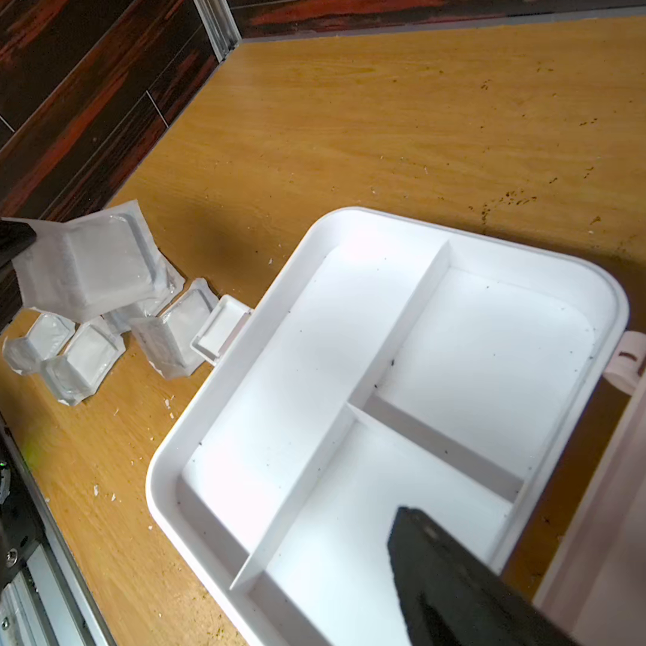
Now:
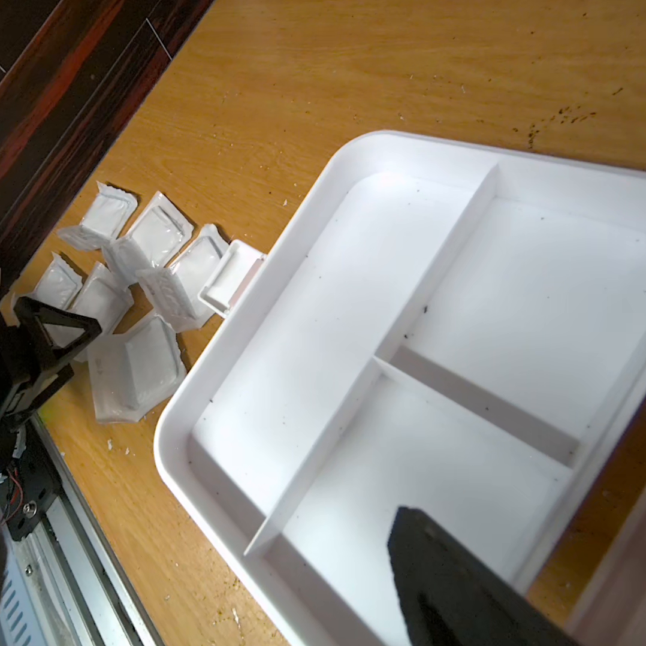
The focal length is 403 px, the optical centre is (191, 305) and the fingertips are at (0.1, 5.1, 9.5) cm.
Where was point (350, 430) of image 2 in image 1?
[327, 471]
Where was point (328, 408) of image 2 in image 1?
[307, 451]
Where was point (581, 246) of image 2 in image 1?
[519, 312]
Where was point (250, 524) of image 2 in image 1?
[235, 562]
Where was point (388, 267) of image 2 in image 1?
[360, 324]
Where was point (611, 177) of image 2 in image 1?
[538, 256]
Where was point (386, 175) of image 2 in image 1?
[358, 244]
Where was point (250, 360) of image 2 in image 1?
[236, 406]
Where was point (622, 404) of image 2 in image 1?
[550, 447]
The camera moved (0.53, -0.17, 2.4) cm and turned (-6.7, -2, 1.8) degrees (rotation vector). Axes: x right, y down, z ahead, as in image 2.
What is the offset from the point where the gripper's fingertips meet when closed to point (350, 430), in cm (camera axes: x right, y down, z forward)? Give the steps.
In image 1: (327, 471)
Lens distortion: small, but non-square pixels can throw off triangulation
Depth ≈ 19.2 cm
Right of the camera ≈ 7.5 cm
Down from the camera ≈ 5.6 cm
Offset = (right, down, depth) − fingertips = (7.5, 5.6, 19.2) − (0.1, 5.1, 9.5) = (7.4, 0.5, 9.7) cm
Between the fingers? no
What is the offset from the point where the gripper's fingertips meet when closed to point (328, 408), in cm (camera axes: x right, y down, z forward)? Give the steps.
In image 1: (307, 451)
Lens distortion: small, but non-square pixels can throw off triangulation
Depth ≈ 20.4 cm
Right of the camera ≈ 6.9 cm
Down from the camera ≈ 4.9 cm
Offset = (right, down, depth) − fingertips = (6.9, 4.9, 20.4) − (0.1, 5.1, 9.5) = (6.8, -0.2, 10.9) cm
Between the fingers? no
